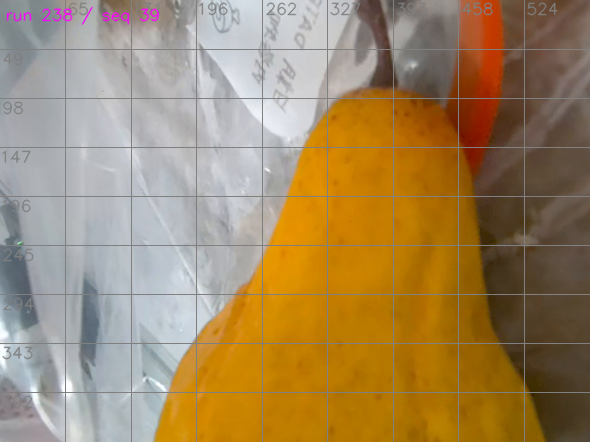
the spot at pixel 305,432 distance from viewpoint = 7.9 centimeters
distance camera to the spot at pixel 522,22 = 8.5 centimeters
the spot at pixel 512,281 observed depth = 10.1 centimeters
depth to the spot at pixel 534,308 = 9.8 centimeters
